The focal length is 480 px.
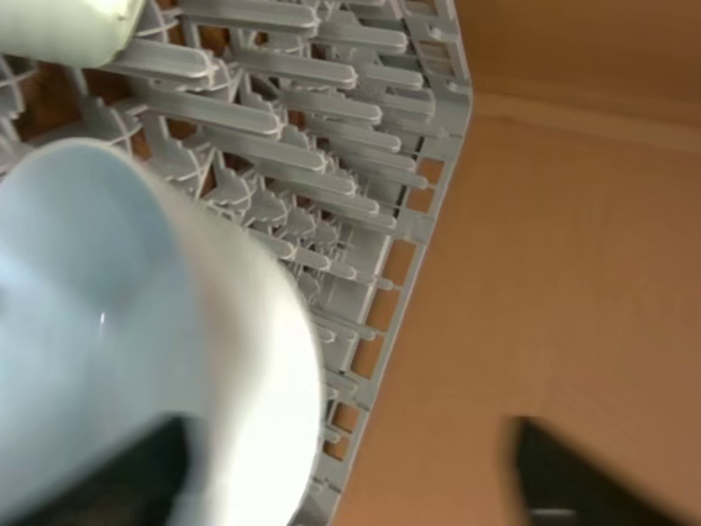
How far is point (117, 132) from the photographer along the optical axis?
0.21 meters

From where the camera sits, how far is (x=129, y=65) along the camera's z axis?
0.18 metres

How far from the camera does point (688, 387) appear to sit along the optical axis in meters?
0.47

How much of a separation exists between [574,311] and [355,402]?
0.26m

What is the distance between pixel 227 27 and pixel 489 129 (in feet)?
1.31

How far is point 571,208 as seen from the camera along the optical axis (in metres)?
0.53

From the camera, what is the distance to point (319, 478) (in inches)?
20.14

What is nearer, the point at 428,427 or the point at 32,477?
the point at 32,477

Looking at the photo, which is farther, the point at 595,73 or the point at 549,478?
the point at 595,73

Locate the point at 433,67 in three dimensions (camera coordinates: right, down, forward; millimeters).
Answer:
(79, -186, 449)

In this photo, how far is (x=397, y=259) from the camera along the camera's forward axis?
53.0 cm

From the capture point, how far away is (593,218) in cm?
52.4

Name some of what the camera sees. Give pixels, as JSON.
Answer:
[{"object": "light blue bowl", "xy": [94, 336]}]

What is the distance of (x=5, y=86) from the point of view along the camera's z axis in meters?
0.17

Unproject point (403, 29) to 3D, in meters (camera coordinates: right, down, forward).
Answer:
(0.045, -0.194, 0.393)

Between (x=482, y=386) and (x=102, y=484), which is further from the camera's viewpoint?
(x=482, y=386)

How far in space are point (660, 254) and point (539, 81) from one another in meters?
0.23

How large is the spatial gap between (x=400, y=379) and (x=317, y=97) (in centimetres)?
33.5
